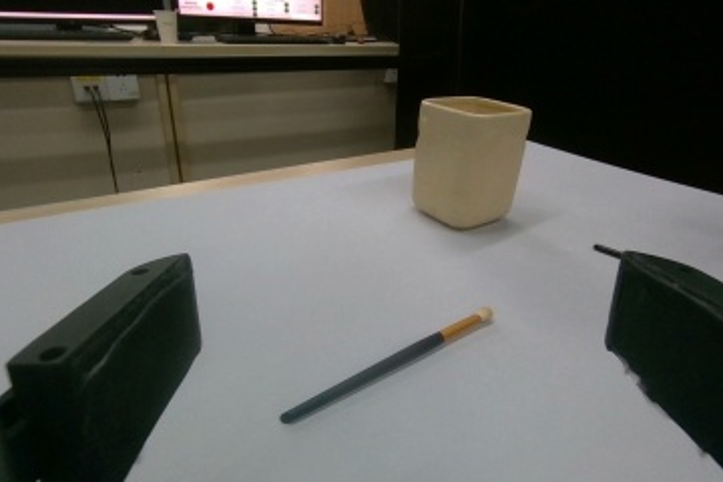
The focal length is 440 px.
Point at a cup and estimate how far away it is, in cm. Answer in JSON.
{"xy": [472, 127], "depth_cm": 37.1}
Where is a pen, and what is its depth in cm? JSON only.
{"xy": [458, 328], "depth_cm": 27.6}
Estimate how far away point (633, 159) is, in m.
1.02
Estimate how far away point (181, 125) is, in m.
1.45
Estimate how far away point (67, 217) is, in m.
0.40
